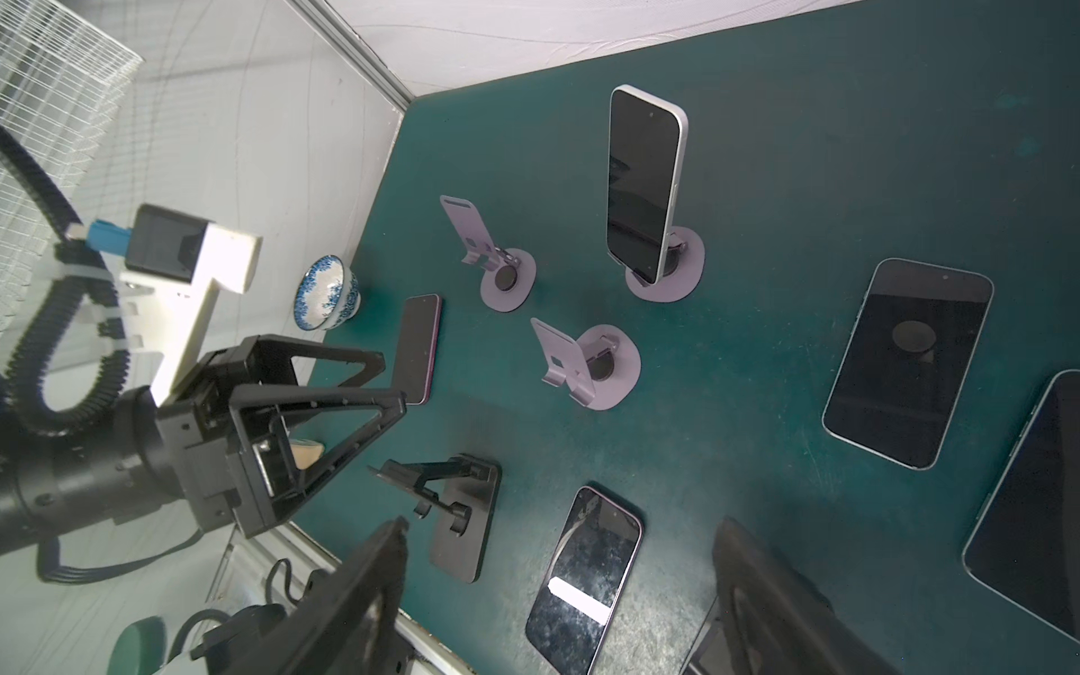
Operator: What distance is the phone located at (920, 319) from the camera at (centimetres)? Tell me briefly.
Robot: Looking through the camera, the phone located at (920, 319) is about 29.9 cm away.
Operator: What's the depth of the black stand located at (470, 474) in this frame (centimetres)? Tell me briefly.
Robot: The distance between the lens and the black stand located at (470, 474) is 41.9 cm.
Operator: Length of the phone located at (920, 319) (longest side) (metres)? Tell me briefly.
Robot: The true length of the phone located at (920, 319), not its pixel size, is 0.150 m.
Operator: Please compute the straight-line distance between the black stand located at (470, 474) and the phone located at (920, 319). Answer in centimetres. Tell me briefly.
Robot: The black stand located at (470, 474) and the phone located at (920, 319) are 43.0 cm apart.
